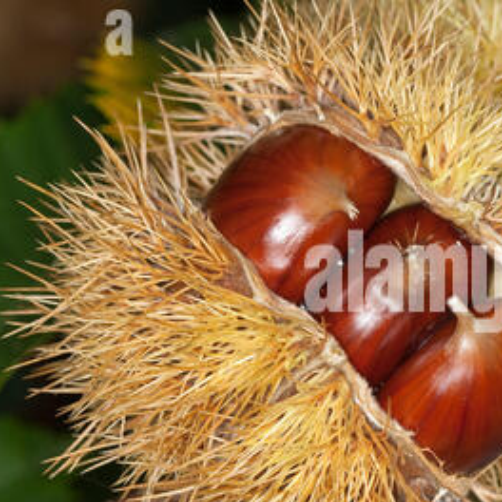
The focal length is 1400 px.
- is the glossy chestnut at (297, 202) thinner than 1 cm across
(yes/no)
- no
